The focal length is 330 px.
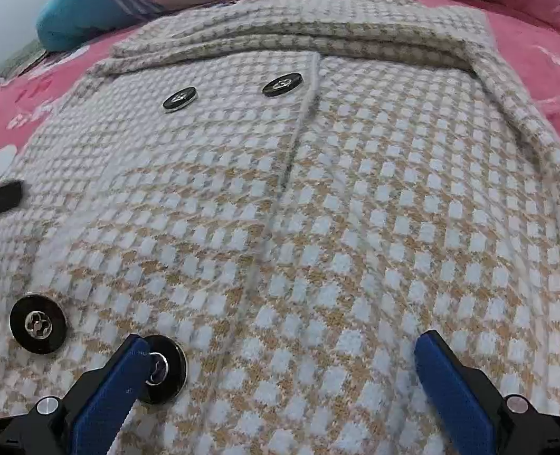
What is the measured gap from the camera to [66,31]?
0.638 metres

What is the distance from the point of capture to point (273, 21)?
28.2cm

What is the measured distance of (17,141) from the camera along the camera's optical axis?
0.317 metres

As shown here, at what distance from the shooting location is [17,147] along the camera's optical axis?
0.986 feet

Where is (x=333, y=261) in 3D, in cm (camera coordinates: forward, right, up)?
(14.1, 2.3, -1.5)

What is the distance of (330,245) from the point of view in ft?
0.480

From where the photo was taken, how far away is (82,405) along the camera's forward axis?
0.068 meters

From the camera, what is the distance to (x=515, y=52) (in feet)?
0.911

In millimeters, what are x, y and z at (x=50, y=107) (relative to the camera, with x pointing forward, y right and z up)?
(359, -328, 179)

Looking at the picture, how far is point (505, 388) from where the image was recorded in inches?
3.65

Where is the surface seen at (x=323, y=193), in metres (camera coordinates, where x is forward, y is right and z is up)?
(0.165, 0.022, 0.017)

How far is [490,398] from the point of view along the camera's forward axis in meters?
0.069
